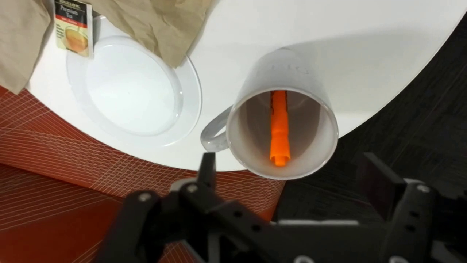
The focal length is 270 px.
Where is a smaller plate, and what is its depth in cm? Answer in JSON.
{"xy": [138, 96], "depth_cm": 35.2}
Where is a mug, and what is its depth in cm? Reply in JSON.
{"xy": [279, 73], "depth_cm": 21.6}
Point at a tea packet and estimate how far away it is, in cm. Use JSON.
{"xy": [73, 11], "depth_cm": 30.4}
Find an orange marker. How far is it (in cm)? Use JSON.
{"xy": [279, 156], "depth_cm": 22.9}
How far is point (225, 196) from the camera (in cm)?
81.8
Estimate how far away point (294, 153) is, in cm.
24.8
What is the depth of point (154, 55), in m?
0.318
